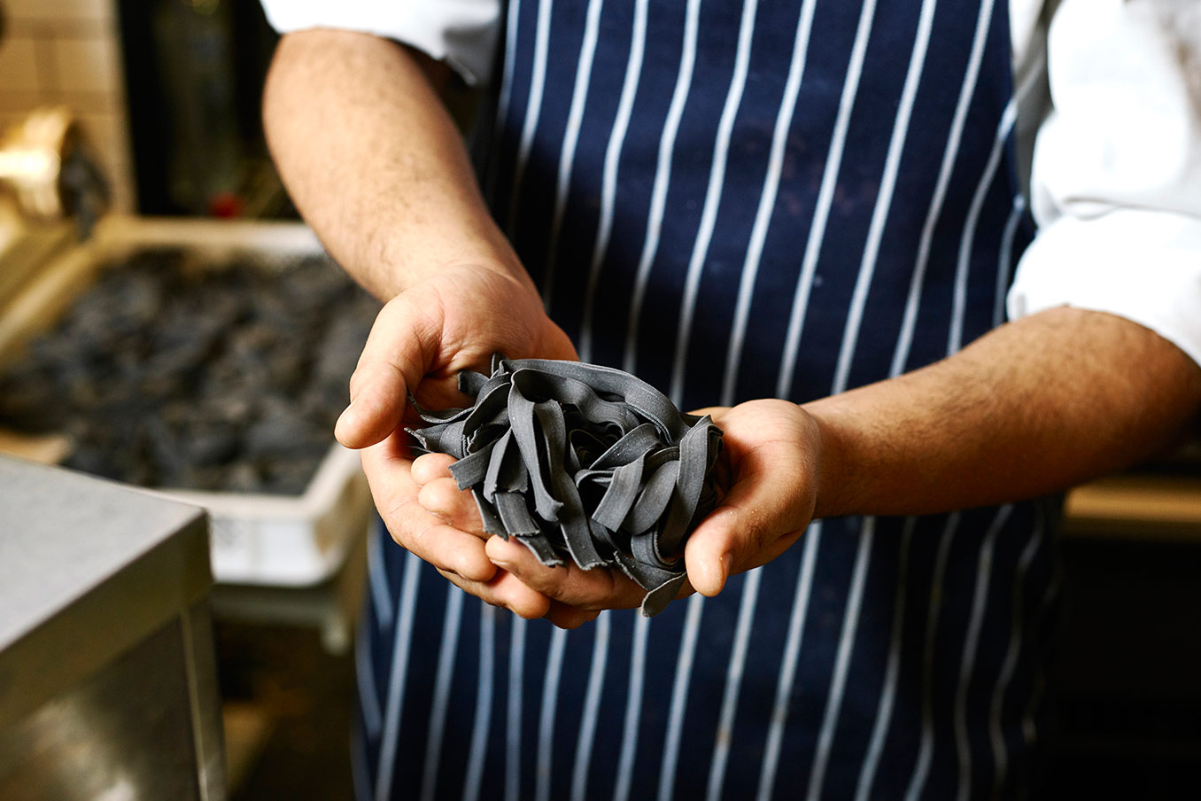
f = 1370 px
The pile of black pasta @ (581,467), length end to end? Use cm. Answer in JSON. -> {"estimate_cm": 13.5}
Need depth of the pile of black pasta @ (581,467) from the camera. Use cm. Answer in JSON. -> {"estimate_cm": 65.0}
